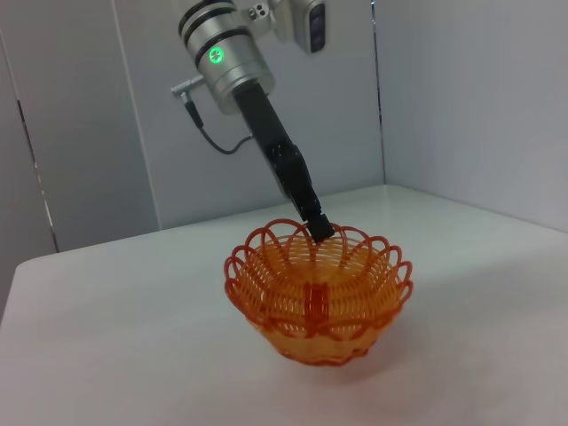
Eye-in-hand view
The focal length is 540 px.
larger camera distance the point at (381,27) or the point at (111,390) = point at (381,27)
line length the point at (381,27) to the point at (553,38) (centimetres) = 33.6
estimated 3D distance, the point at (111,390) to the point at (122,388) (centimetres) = 0.8
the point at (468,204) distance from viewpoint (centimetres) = 74.8
